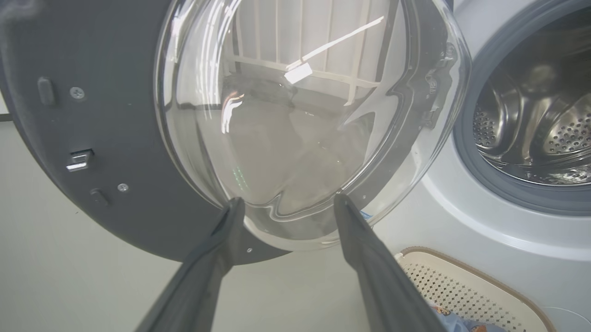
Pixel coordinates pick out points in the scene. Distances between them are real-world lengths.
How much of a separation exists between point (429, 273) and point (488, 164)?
0.884ft

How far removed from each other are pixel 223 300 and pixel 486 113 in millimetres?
600

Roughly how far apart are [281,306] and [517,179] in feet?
1.61

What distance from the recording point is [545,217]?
1.171 ft

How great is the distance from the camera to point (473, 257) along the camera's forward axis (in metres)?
0.44

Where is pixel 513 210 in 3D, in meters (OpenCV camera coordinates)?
(0.379, 0.084, 0.381)

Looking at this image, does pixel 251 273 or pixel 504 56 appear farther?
pixel 251 273

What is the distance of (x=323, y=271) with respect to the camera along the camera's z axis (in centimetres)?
53.1

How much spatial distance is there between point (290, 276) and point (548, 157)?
1.724 ft

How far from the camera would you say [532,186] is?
1.148 ft

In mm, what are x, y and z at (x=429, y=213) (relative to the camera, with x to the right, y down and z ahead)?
(271, 105, 456)

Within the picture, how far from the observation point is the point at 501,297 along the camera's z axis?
1.363 feet

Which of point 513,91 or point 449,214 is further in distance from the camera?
point 449,214

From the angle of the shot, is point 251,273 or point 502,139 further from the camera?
point 251,273

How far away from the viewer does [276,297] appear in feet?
1.58

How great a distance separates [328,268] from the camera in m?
0.54

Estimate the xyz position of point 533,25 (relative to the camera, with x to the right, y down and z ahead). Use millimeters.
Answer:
(310, -178, 274)

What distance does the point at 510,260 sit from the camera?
1.346ft

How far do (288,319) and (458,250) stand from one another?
370 millimetres

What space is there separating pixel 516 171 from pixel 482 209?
0.275 feet

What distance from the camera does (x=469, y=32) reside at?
0.30 meters
